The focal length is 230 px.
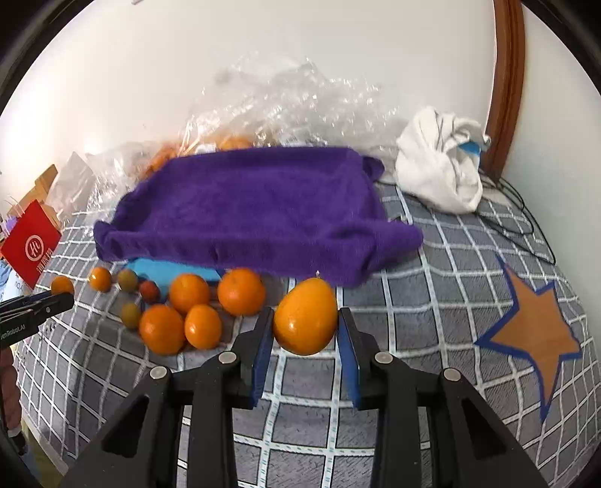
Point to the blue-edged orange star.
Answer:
[533,330]

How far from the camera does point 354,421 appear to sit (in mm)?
126

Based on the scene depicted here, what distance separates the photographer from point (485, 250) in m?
0.216

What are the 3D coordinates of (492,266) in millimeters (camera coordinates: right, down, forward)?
(211, 12, 199)

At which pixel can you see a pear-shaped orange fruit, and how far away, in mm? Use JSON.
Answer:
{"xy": [305, 317], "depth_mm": 103}

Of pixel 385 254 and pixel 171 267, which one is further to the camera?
pixel 171 267

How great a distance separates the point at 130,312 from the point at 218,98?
418mm

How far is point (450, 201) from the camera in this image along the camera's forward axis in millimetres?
238

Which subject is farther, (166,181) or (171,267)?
(166,181)

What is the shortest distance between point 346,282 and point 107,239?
0.297 meters

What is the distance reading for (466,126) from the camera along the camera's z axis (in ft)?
0.763

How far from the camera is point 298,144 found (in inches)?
13.98

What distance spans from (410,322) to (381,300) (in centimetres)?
3.2

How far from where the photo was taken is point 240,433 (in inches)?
4.77

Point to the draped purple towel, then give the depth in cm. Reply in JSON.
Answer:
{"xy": [255, 210], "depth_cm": 27.8}

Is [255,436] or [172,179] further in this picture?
[172,179]

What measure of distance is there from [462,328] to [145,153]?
1.924 ft

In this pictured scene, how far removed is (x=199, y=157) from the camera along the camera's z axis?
0.349 m

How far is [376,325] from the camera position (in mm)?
174

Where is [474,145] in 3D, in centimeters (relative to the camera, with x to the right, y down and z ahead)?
(29.1, -19.1, 28.5)
